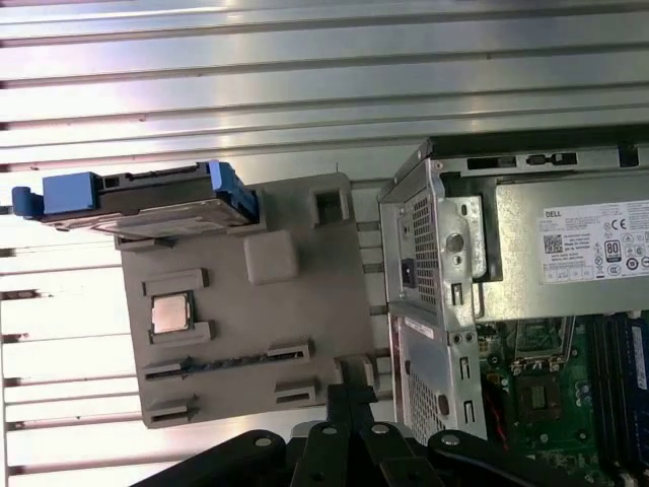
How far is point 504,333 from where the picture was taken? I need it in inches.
14.2in
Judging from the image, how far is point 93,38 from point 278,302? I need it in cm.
31.0cm
